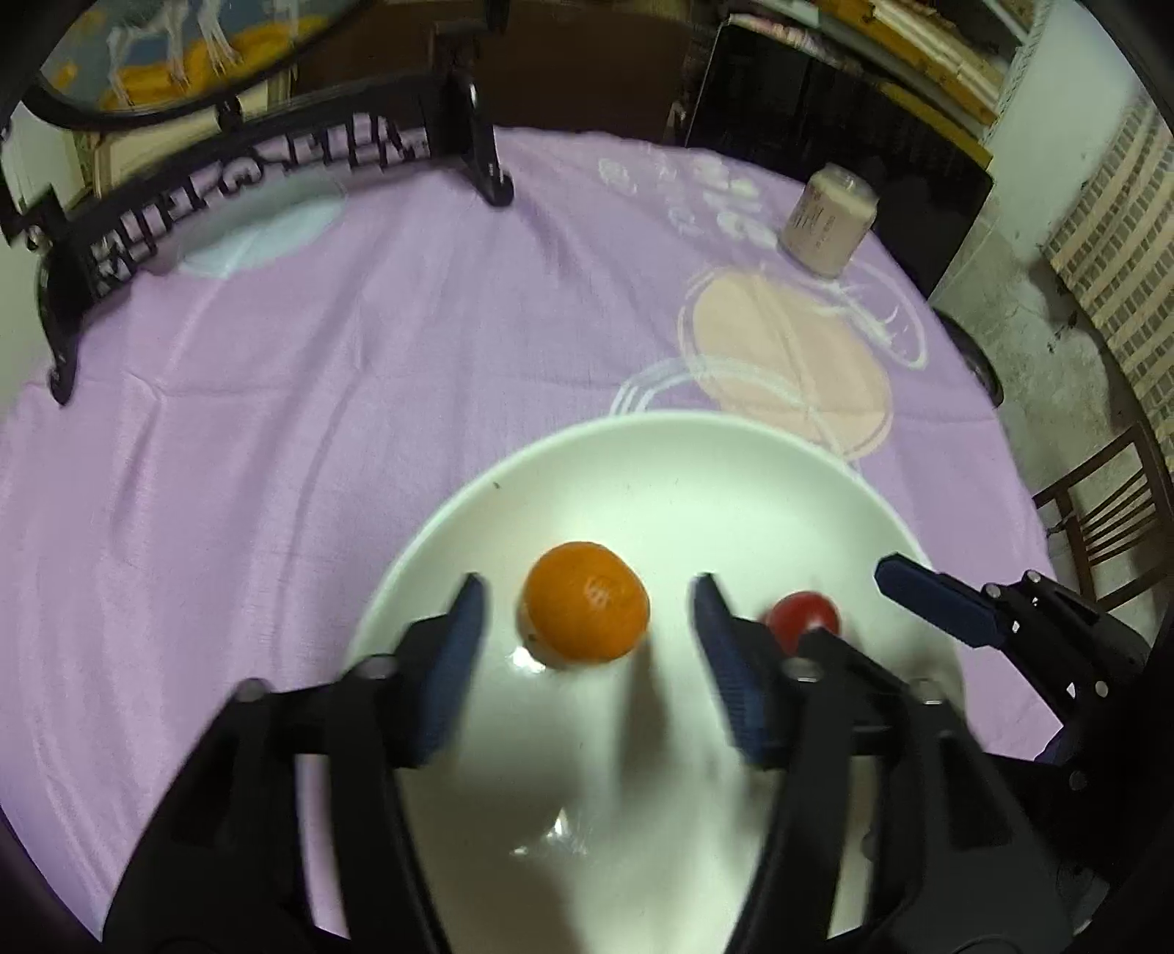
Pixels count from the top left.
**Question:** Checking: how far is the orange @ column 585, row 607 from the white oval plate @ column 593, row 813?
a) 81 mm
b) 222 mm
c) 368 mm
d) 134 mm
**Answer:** a

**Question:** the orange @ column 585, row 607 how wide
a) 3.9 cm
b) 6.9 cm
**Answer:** a

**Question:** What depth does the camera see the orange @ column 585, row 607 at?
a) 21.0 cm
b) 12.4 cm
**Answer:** b

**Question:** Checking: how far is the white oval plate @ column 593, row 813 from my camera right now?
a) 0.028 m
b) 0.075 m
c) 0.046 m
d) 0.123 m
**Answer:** d

